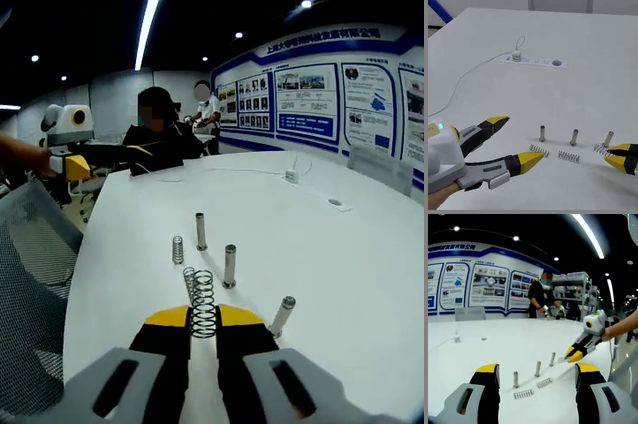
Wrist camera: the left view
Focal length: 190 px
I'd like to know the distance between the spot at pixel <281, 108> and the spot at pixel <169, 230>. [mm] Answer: 2935
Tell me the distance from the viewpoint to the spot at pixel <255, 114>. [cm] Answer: 307.3
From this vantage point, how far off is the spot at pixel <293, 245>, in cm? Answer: 28.0
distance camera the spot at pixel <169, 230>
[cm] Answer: 32.9
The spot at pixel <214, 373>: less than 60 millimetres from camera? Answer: no
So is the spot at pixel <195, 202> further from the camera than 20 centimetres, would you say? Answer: yes
